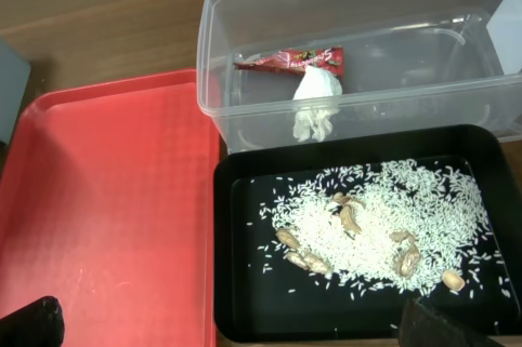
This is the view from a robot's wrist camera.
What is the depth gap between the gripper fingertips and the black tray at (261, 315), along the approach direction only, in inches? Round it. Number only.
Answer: 7
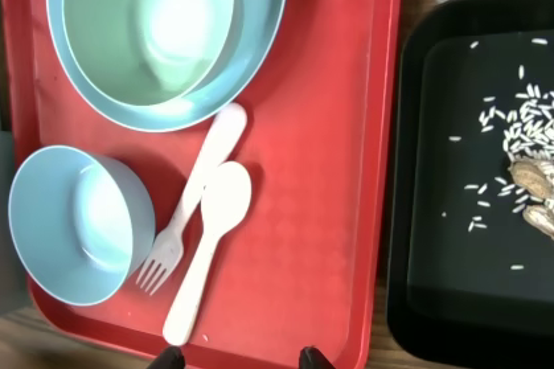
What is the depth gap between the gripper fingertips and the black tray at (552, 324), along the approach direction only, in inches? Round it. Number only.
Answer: 5
